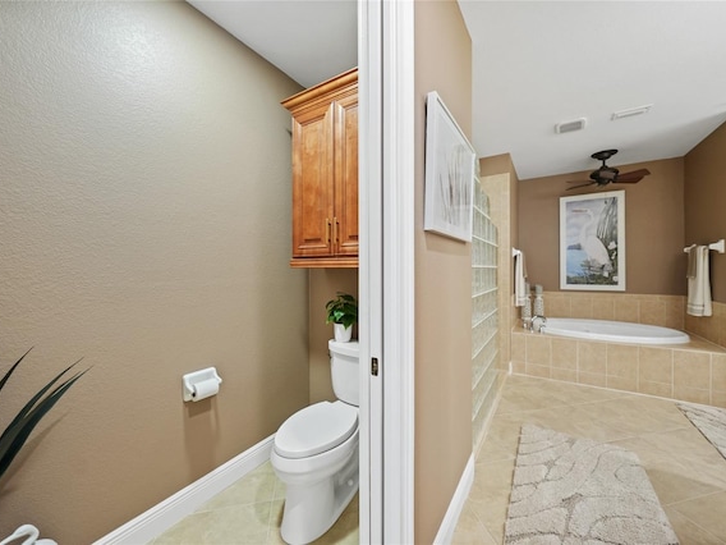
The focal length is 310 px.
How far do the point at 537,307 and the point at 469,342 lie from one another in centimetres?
258

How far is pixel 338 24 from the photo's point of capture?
1597mm

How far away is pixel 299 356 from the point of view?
2197 mm

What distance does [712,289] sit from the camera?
2.78 metres

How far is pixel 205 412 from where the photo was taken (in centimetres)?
162

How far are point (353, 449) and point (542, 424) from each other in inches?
63.5

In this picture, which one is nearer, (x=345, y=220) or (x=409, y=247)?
(x=409, y=247)

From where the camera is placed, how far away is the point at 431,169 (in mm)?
1077

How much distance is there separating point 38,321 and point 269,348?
105 centimetres

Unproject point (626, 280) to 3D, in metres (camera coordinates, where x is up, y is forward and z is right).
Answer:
(-0.10, 3.64, 3.15)

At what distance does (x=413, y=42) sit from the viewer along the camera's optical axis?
979 millimetres

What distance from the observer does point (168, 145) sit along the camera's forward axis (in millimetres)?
1477

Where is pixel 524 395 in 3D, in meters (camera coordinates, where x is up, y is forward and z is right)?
(-1.12, 2.79, 1.47)

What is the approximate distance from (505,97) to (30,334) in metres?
2.86

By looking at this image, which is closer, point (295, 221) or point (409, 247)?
point (409, 247)

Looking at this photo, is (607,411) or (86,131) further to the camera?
(607,411)

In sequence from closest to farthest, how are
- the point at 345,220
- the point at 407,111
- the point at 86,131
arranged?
the point at 407,111 → the point at 86,131 → the point at 345,220

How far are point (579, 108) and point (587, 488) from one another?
2524mm

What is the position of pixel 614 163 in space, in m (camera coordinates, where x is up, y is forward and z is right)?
(1.25, 3.51, 2.89)

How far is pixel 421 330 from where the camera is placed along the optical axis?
105 cm

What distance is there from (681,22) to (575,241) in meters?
2.66

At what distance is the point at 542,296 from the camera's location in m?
3.99

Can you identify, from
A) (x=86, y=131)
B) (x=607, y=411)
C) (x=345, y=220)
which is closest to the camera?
(x=86, y=131)
